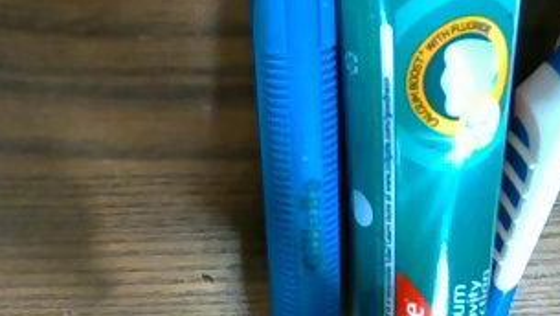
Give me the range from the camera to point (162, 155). approximately 9.6 centimetres
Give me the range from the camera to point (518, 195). approximately 9.9 centimetres
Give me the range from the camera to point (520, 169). approximately 9.8 centimetres
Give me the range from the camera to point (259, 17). approximately 7.9 centimetres
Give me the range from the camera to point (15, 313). approximately 10.3 centimetres
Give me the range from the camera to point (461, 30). approximately 7.7 centimetres
